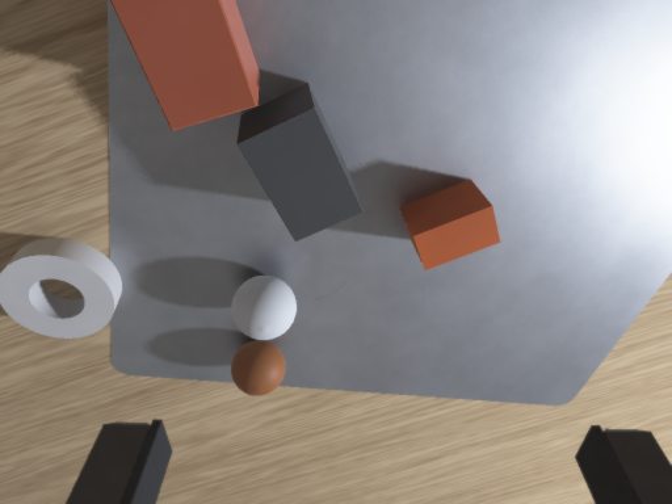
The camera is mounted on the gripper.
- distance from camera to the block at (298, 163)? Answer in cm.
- 23.4 cm
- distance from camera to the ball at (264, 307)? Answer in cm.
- 29.2 cm
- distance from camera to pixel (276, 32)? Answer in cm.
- 24.0 cm
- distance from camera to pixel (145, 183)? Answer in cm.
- 27.7 cm
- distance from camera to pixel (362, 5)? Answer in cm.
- 23.8 cm
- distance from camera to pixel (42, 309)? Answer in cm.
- 29.9 cm
